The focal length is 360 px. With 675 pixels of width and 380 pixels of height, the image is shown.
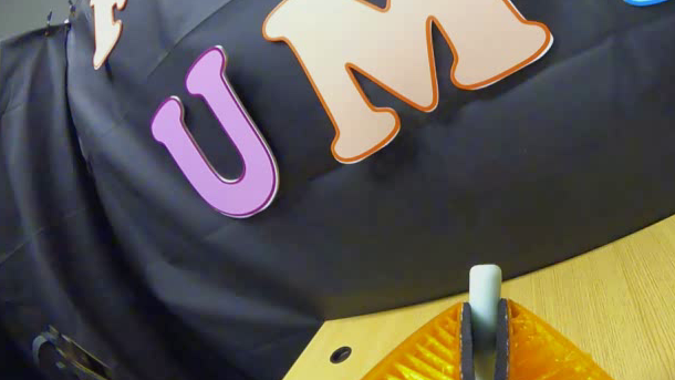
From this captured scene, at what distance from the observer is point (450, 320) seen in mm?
122

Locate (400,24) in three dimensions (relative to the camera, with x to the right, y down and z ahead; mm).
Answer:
(67, -244, 419)

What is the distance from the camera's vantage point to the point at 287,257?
0.653 meters

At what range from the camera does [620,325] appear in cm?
27.4

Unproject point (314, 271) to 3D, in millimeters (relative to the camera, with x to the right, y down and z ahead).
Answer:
(-51, 170, 653)

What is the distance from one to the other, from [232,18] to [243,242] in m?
0.431

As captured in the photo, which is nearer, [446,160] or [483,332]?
[483,332]

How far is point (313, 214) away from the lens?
1.969 feet

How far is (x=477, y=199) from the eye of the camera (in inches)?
18.44

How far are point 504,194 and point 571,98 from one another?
0.177m

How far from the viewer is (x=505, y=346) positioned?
0.097 m

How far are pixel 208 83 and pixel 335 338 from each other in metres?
0.579

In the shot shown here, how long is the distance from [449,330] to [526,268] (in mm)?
450

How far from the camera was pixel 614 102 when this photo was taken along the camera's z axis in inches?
12.84

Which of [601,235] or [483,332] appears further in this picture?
[601,235]

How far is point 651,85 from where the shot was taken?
0.292 meters

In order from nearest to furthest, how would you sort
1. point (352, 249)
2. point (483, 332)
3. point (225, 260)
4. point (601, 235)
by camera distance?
1. point (483, 332)
2. point (601, 235)
3. point (352, 249)
4. point (225, 260)

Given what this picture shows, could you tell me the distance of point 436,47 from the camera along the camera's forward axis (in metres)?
0.411

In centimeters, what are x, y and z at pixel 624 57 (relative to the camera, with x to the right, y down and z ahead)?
(33.5, -18.7, 29.7)

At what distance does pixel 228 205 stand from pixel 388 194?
29.8 centimetres

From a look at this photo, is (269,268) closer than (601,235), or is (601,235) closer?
(601,235)

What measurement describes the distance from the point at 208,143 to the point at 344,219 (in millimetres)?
283

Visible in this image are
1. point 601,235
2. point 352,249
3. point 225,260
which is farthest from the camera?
point 225,260
